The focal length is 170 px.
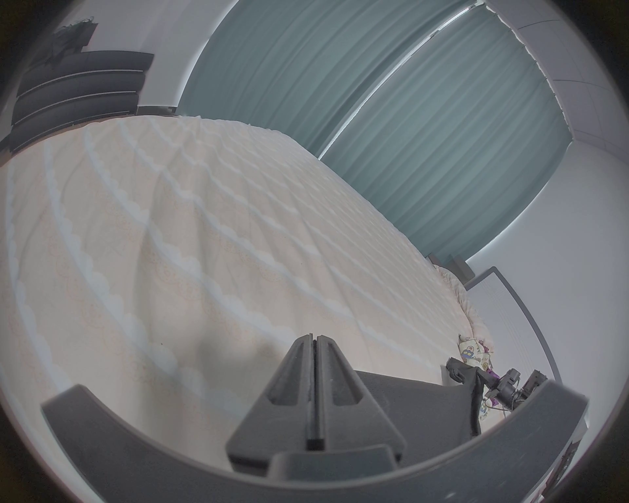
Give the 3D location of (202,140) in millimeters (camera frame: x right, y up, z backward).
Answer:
(-253, 252, -302)

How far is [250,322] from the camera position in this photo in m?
0.150

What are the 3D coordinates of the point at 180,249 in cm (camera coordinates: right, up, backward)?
(-13.5, 0.3, -14.5)

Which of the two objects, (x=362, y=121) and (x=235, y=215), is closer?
(x=235, y=215)

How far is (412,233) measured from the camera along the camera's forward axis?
151.1 cm

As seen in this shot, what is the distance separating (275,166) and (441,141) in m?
1.412

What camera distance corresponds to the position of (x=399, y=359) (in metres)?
0.247

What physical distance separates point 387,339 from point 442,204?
1.573 m

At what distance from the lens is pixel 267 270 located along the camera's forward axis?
0.205 meters

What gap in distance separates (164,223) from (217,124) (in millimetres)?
473

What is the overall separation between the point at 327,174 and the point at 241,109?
1.190 metres

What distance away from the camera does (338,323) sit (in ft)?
0.721

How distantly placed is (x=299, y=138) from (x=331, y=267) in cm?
138.5

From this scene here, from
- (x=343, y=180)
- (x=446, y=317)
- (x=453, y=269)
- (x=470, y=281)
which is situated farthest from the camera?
(x=453, y=269)

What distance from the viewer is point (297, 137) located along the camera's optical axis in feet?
4.154

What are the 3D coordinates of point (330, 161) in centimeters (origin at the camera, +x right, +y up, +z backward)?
(13.8, 74.6, -131.0)

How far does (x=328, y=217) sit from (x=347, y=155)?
3.608 feet

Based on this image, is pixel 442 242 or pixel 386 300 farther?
pixel 442 242

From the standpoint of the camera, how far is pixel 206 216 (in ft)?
0.635

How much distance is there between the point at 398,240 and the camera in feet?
2.945

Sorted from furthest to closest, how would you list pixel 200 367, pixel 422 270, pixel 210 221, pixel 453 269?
pixel 453 269 > pixel 422 270 > pixel 210 221 > pixel 200 367

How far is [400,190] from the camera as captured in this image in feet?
4.313

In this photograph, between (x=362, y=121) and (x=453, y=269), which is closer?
(x=362, y=121)
